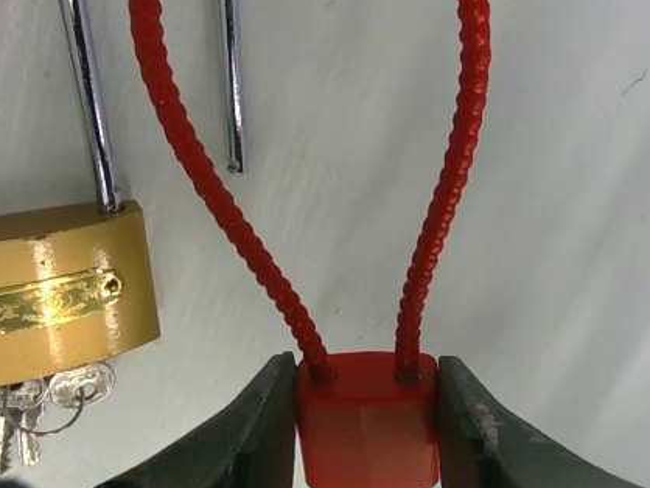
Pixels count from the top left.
* **the spot at [81, 70] distance from lens:** 16.1cm
* **nearest to cam (the spot at [223, 269]|the spot at [28, 55]):** the spot at [28, 55]
* **the spot at [220, 437] compared to the spot at [638, 289], nearer:** the spot at [220, 437]
* **the spot at [560, 230] distance from viewpoint:** 29.2cm
* **camera depth of the spot at [339, 139]:** 21.2cm
* **Distance (the spot at [560, 230], the spot at [28, 55]):** 23.4cm
